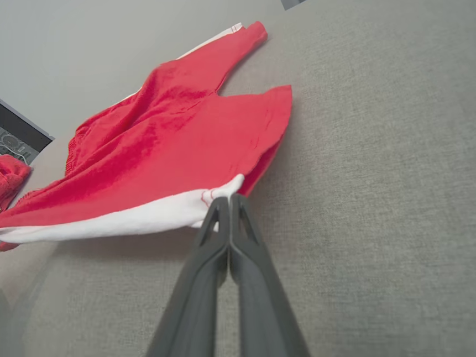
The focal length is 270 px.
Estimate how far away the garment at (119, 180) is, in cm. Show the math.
Real size: about 25.9 cm
Edge pixels: (16, 243), (262, 93)
Size in the image = sqrt((262 - 16)^2 + (243 - 93)^2) = 288 px
Distance = focal length * real size / size in the image = 270 * 25.9 / 288 = 24.3 cm
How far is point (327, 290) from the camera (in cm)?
13.7
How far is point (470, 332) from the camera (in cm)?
10.2
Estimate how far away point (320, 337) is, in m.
0.129
